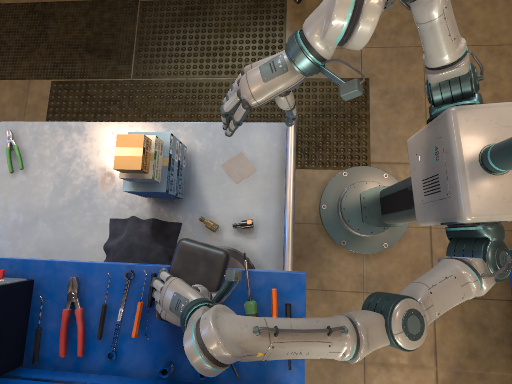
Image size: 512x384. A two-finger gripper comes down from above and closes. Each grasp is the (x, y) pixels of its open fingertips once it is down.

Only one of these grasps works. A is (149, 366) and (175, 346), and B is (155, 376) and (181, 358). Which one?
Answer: B

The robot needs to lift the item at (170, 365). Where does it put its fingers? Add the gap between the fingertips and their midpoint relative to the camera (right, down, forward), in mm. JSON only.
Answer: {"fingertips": [[161, 359], [175, 374]], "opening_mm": 43, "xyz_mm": [-187, 375, 645]}

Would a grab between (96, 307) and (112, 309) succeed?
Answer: Yes

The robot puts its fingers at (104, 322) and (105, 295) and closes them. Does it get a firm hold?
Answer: No

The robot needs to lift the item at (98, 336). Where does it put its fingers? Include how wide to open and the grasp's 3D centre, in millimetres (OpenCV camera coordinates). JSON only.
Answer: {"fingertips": [[94, 319], [110, 321]], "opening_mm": 38, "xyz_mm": [-345, 289, 677]}

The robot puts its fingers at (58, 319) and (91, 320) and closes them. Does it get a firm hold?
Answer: Yes

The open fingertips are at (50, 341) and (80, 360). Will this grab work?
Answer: No

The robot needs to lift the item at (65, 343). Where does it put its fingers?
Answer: [[60, 315], [89, 315]]

